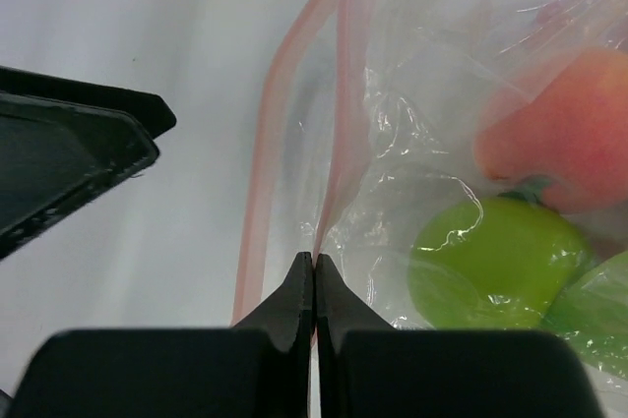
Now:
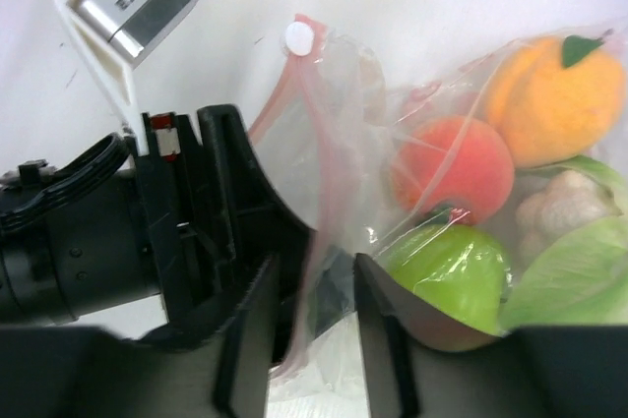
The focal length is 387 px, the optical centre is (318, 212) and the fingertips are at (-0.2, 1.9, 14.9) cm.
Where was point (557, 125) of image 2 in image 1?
out of view
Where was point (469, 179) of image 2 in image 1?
[573, 151]
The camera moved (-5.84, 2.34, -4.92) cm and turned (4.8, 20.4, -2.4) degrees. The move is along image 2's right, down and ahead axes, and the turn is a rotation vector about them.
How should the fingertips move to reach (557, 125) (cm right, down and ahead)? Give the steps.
Match in image 1: out of view, so can't triangulate
Depth ≈ 23.6 cm
Right of the camera ≈ 14.8 cm
Down from the camera ≈ -5.4 cm
From the fingertips = (right, down, depth) - fingertips = (14.8, -5.4, 23.6) - (-0.2, 1.9, 14.9) = (15.0, -7.3, 8.7) cm
If I closed now, would that point be between the fingertips? no
